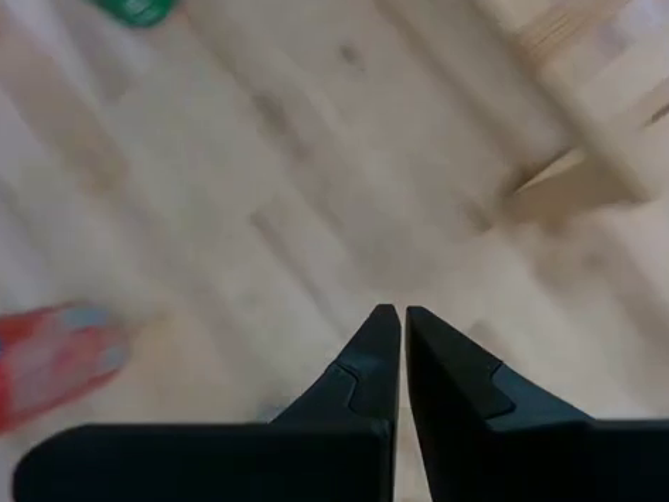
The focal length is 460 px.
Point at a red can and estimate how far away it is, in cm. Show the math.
Location: (6, 366)
Opposite edges: (8, 315), (26, 420)
Apparent span = √((26 − 8)² + (420 − 315)²) = 107 px
Physical span ≈ 5.8 cm
Distance = focal length × physical span ÷ apparent span = 460 × 5.8 ÷ 107 = 24.9 cm
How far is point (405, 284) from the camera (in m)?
0.319
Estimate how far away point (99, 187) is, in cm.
33.4
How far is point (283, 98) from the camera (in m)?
0.323
